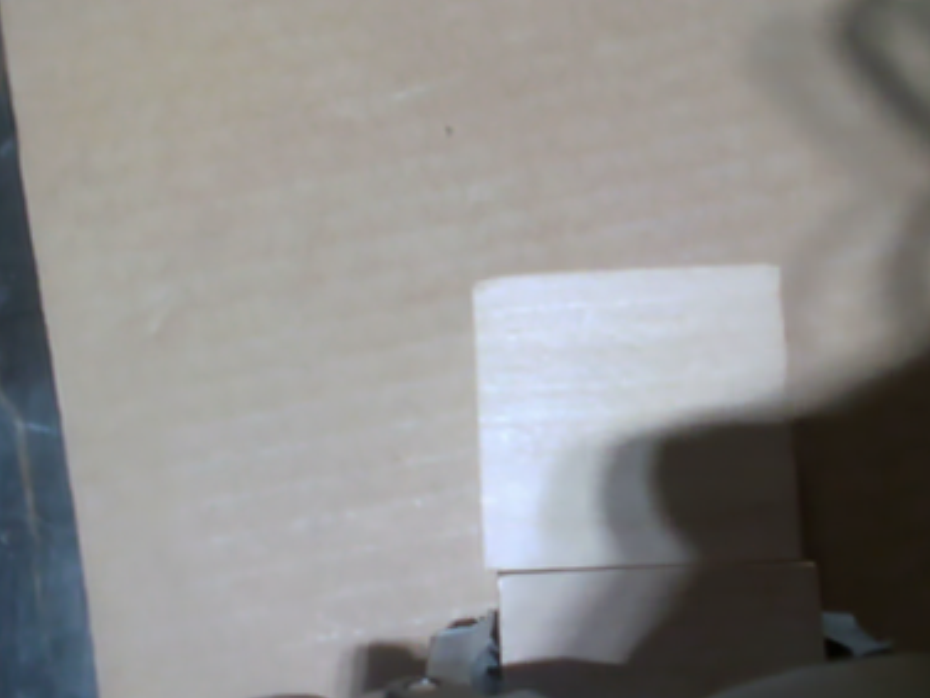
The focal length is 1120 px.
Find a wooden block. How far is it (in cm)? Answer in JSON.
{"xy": [622, 352], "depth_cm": 18.1}
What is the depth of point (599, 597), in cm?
17.6
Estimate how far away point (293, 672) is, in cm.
22.6
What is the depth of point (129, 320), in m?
0.240
